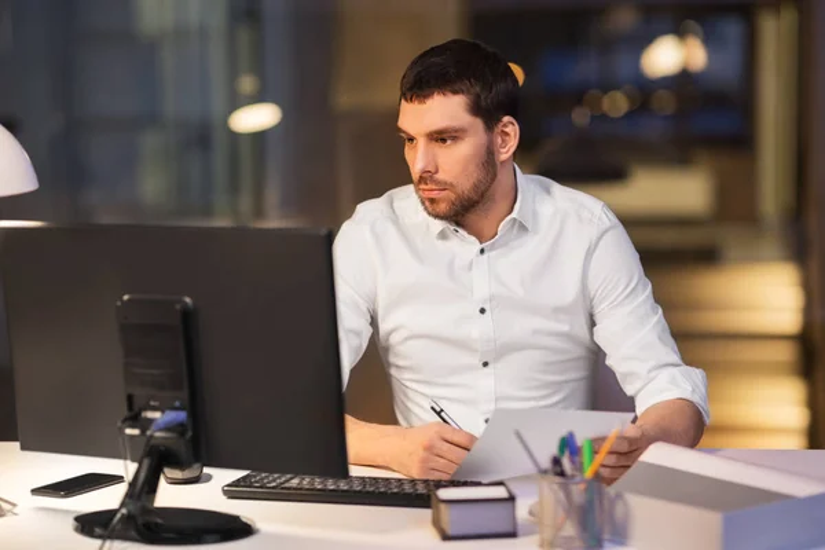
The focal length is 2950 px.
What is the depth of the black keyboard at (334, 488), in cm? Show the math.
Opposite edges: (246, 473), (476, 485)
Physical size across the view ≈ 31.9 cm
Apparent size = √((476 - 246)² + (485 - 473)²) = 230 px
Depth = focal length · physical size / apparent size = 2950 · 31.9 / 230 = 409.2 cm
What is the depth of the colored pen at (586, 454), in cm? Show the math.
Opposite edges: (585, 439), (586, 472)
Physical size across the view ≈ 4.4 cm
Apparent size = √((586 - 585)² + (472 - 439)²) = 33 px
Depth = focal length · physical size / apparent size = 2950 · 4.4 / 33 = 393.3 cm
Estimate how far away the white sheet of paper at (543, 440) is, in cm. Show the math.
Opposite edges: (452, 477), (632, 413)
Physical size across the view ≈ 26.0 cm
Apparent size = √((632 - 452)² + (477 - 413)²) = 191 px
Depth = focal length · physical size / apparent size = 2950 · 26.0 / 191 = 401.6 cm
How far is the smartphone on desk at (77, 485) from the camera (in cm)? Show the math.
Opposite edges: (39, 496), (117, 474)
Physical size across the view ≈ 11.4 cm
Apparent size = √((117 - 39)² + (496 - 474)²) = 81 px
Depth = focal length · physical size / apparent size = 2950 · 11.4 / 81 = 415.2 cm
